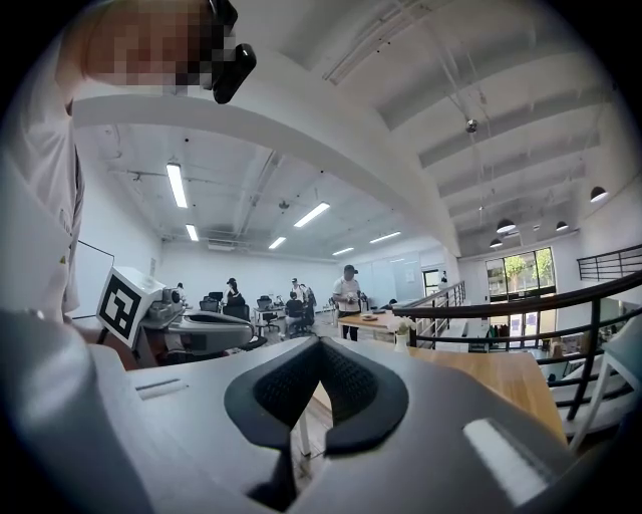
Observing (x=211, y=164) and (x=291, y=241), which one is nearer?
(x=211, y=164)

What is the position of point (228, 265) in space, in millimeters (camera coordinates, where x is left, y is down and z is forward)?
(3490, 201, 5253)

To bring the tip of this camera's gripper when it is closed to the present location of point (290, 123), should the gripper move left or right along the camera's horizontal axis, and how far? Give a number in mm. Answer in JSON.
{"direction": "left", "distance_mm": 175}

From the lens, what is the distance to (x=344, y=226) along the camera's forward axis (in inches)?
233.63

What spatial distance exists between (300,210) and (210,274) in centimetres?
400.0

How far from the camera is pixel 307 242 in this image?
690.0 cm

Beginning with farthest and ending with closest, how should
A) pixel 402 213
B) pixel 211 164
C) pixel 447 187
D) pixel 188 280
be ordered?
pixel 188 280, pixel 447 187, pixel 211 164, pixel 402 213

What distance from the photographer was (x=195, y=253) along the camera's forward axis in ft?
15.34

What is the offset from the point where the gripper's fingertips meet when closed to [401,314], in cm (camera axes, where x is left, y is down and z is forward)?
(-70.4, 41.3, 106.0)

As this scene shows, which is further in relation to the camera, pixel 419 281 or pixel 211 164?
pixel 419 281

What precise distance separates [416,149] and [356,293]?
3.16 m

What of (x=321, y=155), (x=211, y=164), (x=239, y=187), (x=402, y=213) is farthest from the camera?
(x=239, y=187)

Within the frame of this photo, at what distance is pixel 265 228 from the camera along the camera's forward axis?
548.6cm

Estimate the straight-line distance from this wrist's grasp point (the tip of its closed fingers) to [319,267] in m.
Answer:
7.03

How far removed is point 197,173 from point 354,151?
3.09 metres

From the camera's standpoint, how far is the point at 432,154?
7.815ft

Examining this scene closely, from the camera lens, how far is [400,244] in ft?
18.02

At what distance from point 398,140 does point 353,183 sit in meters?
2.12

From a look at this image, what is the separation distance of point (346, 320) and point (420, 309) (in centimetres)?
124.4

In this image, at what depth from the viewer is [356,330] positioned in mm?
2659

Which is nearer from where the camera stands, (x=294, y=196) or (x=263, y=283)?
(x=294, y=196)

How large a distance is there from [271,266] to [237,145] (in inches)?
187.23

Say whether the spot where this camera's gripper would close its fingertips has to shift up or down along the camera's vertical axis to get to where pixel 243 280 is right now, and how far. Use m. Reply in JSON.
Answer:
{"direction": "down", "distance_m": 0.729}

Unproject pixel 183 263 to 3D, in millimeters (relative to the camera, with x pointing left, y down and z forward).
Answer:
(4927, 118, 4364)

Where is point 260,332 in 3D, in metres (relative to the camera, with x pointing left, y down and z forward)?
(1.081, 1.311, 2.490)

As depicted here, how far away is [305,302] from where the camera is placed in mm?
4262

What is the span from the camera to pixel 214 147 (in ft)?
6.09
